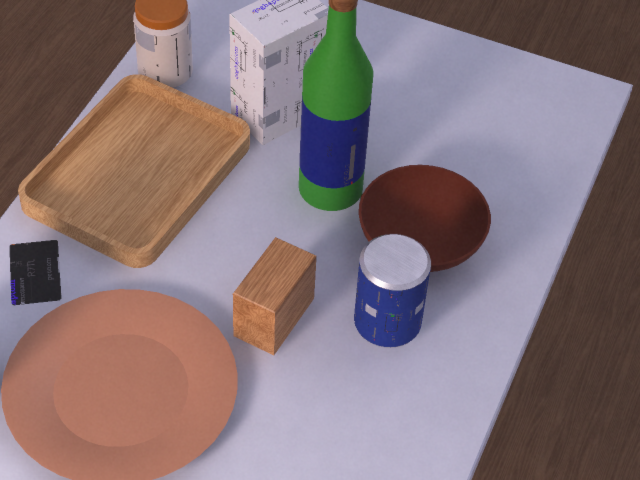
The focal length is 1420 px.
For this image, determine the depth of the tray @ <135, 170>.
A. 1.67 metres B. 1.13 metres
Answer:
A
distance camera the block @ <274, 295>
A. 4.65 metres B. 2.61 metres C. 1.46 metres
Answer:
C
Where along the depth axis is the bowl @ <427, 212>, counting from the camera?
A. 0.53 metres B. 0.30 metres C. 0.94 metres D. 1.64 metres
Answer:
D
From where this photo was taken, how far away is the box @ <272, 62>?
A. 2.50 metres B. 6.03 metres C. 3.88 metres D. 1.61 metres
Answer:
D
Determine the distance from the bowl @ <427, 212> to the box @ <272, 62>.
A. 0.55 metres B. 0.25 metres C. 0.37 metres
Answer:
B
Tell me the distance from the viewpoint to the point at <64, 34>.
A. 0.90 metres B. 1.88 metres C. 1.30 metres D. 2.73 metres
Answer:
D
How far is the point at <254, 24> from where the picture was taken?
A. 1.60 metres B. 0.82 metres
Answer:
A
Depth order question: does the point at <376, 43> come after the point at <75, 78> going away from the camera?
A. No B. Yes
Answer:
A
